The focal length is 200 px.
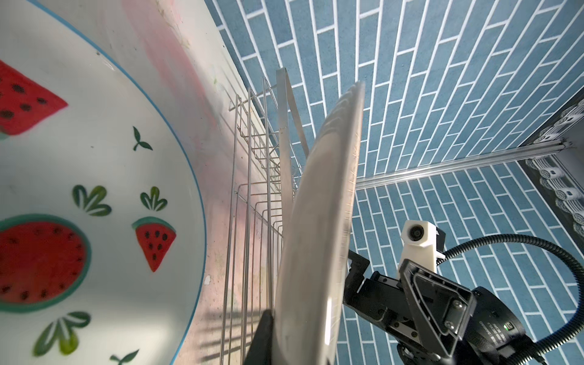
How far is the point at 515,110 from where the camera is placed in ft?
1.937

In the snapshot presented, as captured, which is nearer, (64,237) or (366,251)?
(64,237)

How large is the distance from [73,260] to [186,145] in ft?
0.518

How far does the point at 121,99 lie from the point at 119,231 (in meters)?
0.084

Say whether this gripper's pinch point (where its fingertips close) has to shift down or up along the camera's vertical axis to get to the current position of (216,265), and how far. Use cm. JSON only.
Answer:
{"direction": "down", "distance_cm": 2.6}

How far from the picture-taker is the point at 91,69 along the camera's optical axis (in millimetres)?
126

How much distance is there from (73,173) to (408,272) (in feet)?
0.798

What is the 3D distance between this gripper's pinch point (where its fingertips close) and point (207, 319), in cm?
17.3

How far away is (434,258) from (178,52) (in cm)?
38.0

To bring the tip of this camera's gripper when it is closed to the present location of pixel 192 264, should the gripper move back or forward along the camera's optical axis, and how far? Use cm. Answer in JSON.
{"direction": "forward", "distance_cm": 8.4}

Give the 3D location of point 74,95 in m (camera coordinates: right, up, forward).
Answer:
(-0.122, 0.057, 0.120)

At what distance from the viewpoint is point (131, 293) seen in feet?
0.435

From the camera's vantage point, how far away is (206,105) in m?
0.293

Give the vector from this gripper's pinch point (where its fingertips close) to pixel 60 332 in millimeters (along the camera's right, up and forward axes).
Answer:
(-109, -9, 5)

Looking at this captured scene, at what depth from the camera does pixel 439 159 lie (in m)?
0.784

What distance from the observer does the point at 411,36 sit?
420 millimetres

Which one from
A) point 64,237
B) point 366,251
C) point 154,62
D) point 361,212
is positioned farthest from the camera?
point 361,212

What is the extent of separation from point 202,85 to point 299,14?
9.55 inches

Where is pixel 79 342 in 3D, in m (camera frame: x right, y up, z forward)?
(-0.106, -0.069, 0.105)

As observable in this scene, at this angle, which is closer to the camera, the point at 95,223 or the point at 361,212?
the point at 95,223

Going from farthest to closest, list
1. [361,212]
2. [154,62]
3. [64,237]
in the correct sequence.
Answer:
[361,212] → [154,62] → [64,237]

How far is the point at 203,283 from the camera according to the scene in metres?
0.230

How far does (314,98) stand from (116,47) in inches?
17.34

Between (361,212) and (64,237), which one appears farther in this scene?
(361,212)

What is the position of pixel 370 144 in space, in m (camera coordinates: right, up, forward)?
(0.291, 0.174, 0.691)

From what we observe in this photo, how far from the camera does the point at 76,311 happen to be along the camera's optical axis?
106 mm

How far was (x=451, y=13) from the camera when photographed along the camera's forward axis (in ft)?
1.282
